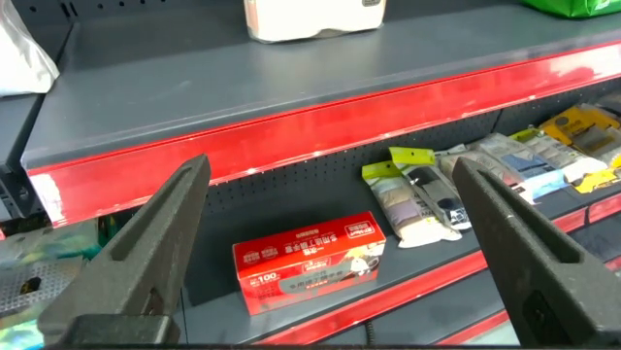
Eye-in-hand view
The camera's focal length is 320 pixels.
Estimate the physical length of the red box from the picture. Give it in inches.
About 9.4 inches
